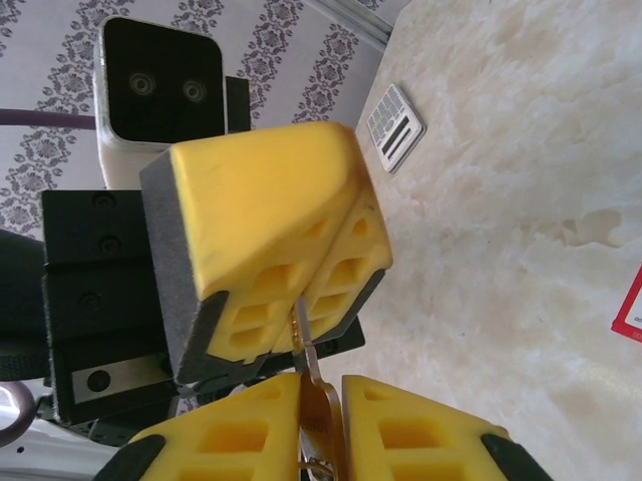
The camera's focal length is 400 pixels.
**Question:** How far is the slim metal key seen at 309,376 located from pixel 244,358?
**Answer:** 1.0 in.

**Question:** How far apart are pixel 424,286 and pixel 122,381 in real space, point to point?
**Answer:** 13.0 in.

**Question:** In terms of distance from the camera, by what margin does pixel 122,381 exceed the slim metal key seen at 309,376?
**Answer:** 1.3 in.

**Question:** Report the depth value at pixel 288,25.
**Answer:** 30.6 in.

**Question:** I'd like the distance from the camera to pixel 494,351.
**Answer:** 11.8 in.

**Question:** Tell me how far into the scene pixel 620,35 sits, measured from the camera.
**Answer:** 11.8 in.

**Question:** Checking: how far is pixel 424,286 from my camera right now?
**Answer:** 15.9 in.

